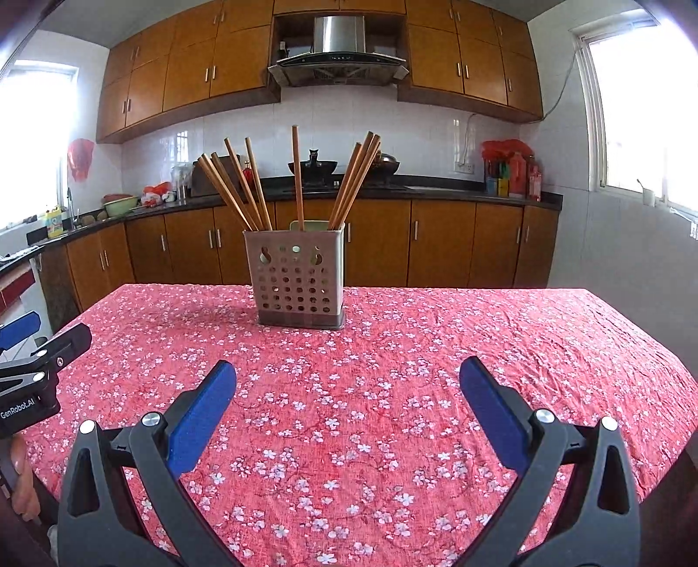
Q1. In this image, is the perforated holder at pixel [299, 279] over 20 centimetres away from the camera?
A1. yes

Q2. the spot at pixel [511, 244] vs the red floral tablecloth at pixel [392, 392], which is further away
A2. the spot at pixel [511, 244]

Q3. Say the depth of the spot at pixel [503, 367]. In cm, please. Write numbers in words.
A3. twenty-nine centimetres

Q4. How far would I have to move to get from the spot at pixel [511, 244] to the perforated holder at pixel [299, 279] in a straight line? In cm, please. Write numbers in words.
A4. one hundred sixty-six centimetres

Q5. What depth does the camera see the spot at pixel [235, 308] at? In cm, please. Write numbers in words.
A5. forty-four centimetres

